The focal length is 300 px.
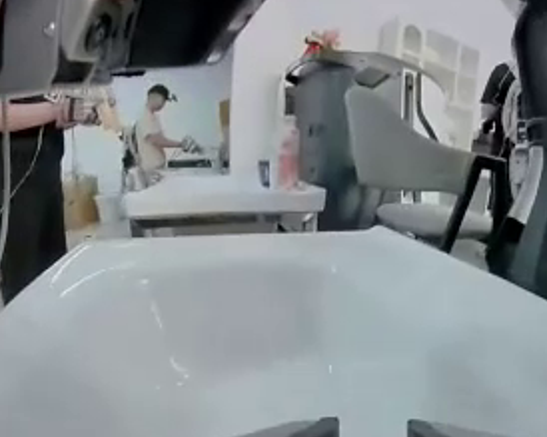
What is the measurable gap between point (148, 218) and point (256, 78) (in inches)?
41.25

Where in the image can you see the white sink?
(206, 318)

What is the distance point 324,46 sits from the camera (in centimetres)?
119.4

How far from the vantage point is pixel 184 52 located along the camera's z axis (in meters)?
0.15

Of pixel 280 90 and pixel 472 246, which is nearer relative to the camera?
pixel 472 246

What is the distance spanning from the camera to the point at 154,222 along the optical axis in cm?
72.6

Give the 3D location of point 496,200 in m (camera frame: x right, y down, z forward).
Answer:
(0.559, -0.069, 0.640)

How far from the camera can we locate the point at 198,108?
260.9 centimetres

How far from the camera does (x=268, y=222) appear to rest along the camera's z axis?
781 millimetres

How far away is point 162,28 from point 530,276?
0.55 metres

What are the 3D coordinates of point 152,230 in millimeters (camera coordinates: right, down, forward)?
(-282, 22, 733)

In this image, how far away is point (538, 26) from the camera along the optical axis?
16.93 inches

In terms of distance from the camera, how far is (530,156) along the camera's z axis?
1.471 ft

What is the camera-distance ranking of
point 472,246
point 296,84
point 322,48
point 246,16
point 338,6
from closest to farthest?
point 246,16, point 472,246, point 322,48, point 296,84, point 338,6

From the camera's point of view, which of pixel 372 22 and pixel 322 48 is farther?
pixel 372 22

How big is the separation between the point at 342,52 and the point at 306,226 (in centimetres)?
77.8

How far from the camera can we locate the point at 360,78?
111.6cm

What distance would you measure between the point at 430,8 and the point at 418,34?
34.3cm
